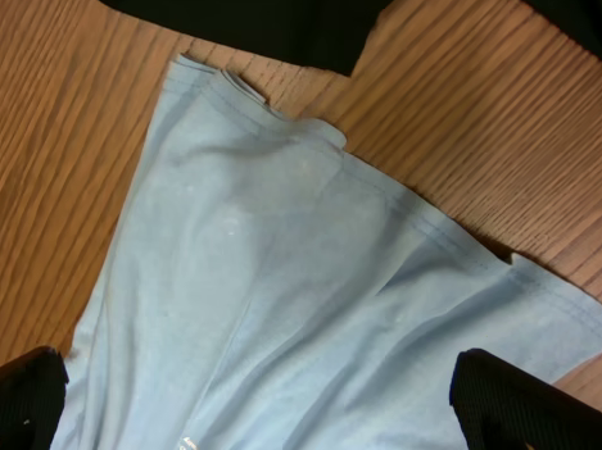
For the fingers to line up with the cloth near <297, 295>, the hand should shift 2.4 centimetres to the right.
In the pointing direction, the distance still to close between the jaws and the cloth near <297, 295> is 15.0 centimetres.
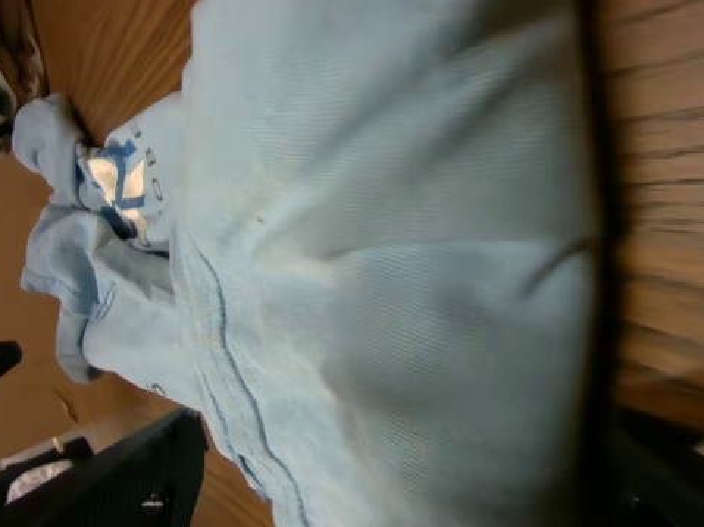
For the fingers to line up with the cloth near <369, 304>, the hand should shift 0.6 centimetres to the left.
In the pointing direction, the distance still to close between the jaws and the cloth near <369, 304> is 0.8 centimetres.
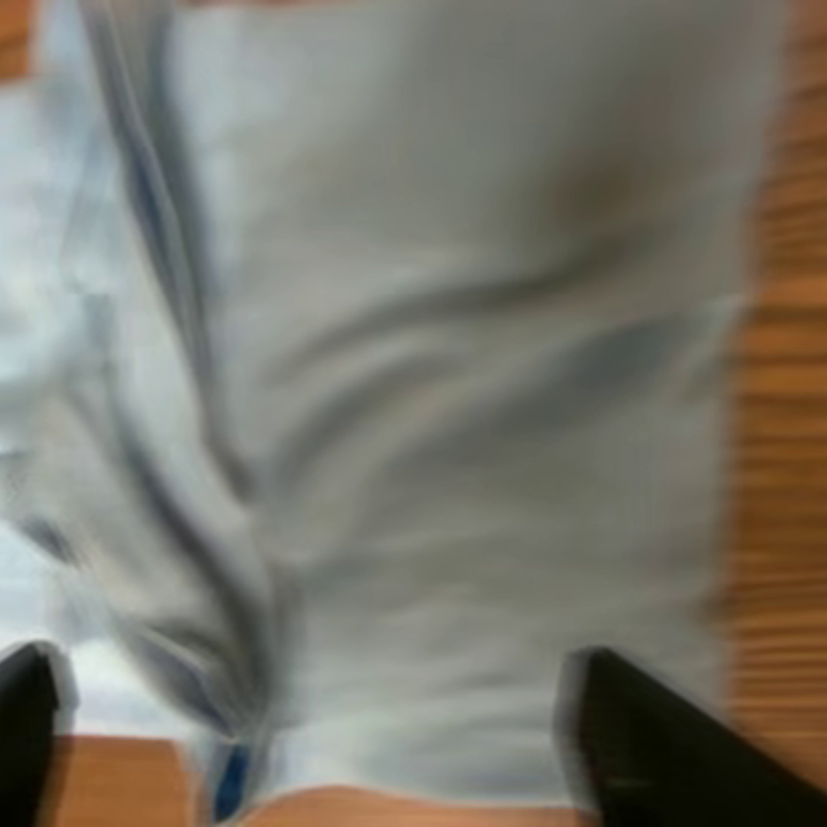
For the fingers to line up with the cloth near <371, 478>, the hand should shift 1.3 centimetres to the right.
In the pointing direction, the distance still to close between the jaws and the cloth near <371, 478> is 7.9 centimetres.
